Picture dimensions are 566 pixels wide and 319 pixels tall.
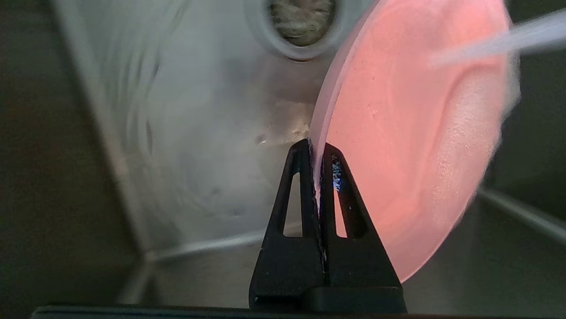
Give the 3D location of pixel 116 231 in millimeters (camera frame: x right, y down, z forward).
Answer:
(-183, 74, 310)

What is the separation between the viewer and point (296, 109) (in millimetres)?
339

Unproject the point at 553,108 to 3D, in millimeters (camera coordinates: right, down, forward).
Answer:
(306, -62, 325)

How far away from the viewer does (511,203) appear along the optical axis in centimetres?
37.0

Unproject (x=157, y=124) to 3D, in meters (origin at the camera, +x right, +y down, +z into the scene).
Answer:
(-0.141, -0.043, 0.315)

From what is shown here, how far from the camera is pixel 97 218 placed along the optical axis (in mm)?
283

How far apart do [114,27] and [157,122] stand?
0.100 metres

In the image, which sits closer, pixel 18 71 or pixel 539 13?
pixel 18 71

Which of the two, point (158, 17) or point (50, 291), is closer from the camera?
point (50, 291)

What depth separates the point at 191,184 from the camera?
0.341 meters

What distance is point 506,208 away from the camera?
0.372m

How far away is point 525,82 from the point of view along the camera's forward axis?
1.137ft

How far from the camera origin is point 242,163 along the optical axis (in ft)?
1.133

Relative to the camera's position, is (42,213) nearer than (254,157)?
Yes

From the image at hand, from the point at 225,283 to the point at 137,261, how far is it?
0.110 meters

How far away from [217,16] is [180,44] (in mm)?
48

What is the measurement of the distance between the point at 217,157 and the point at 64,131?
0.146 m

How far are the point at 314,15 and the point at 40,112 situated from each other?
0.898 feet

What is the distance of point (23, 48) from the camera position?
224 millimetres

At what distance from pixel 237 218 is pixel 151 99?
17.0 cm

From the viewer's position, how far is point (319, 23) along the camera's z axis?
12.51 inches
